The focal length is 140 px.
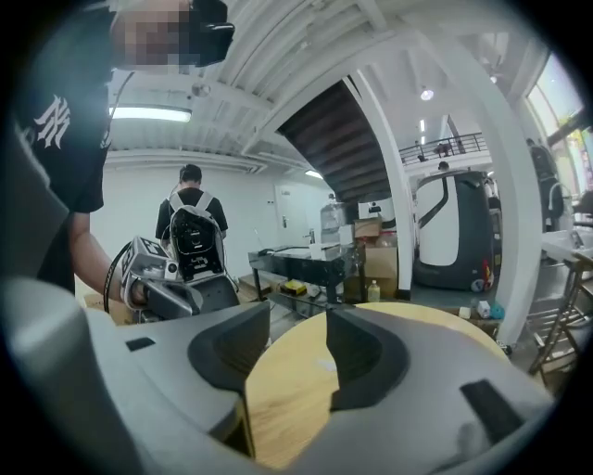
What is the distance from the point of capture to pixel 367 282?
3.613 feet

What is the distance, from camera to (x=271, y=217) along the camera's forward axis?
3356 mm

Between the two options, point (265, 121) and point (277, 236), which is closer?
point (265, 121)

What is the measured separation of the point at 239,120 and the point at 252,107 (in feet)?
1.65

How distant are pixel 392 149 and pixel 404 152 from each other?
18.942ft

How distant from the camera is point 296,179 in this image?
13.176 ft

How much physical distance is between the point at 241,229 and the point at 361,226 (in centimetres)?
228.6

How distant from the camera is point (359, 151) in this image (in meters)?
1.93

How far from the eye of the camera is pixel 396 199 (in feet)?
3.08

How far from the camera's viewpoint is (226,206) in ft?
8.77

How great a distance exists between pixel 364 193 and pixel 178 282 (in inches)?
123.62

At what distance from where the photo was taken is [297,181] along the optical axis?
4026mm

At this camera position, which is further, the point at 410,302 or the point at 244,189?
the point at 244,189

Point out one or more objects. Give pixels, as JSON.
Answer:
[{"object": "backpack", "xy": [193, 237]}]

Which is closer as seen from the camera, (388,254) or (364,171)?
(388,254)

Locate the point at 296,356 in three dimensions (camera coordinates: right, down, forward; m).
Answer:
(0.007, 0.300, 0.285)

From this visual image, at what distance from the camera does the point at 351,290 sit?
125.1 centimetres

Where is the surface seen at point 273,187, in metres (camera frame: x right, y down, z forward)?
(-0.497, -1.196, 3.467)
